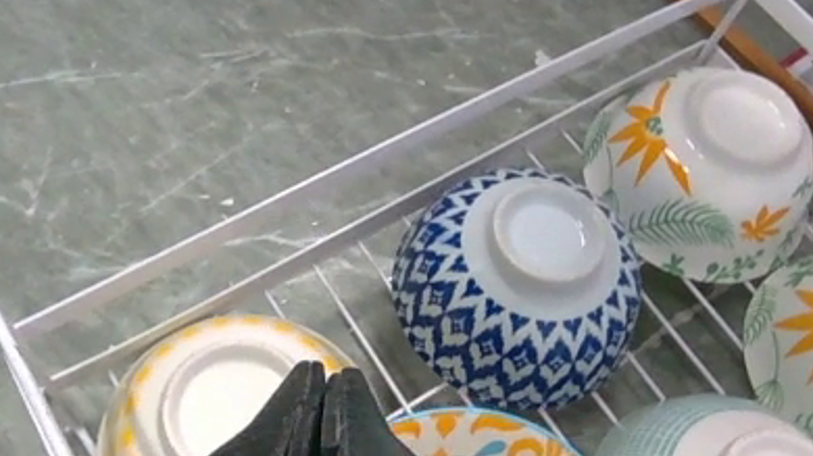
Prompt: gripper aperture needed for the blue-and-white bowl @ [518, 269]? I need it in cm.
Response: 10.7 cm.

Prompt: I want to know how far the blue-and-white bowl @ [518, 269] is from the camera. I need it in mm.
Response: 331 mm.

